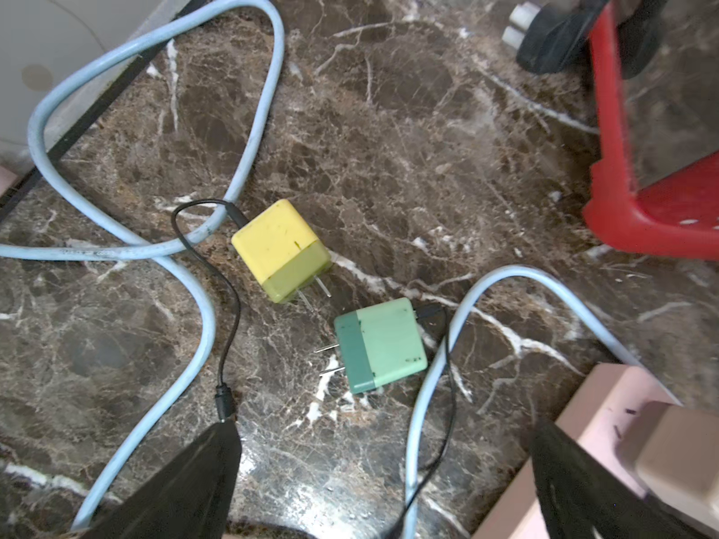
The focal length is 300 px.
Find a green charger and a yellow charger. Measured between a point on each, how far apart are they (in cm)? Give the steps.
Green charger: at (380, 345), depth ~ 17.0 cm
Yellow charger: at (280, 249), depth ~ 17.5 cm
Offset in the image plane ~ 7.7 cm
Depth offset = 17.5 - 17.0 = 0.5 cm
Straight-line distance = sqrt(offset in the image plane**2 + depth offset**2) = sqrt(7.7**2 + 0.5**2) = 7.7 cm
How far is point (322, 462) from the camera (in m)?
0.182
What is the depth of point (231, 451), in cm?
9.3
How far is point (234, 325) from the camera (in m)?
0.185
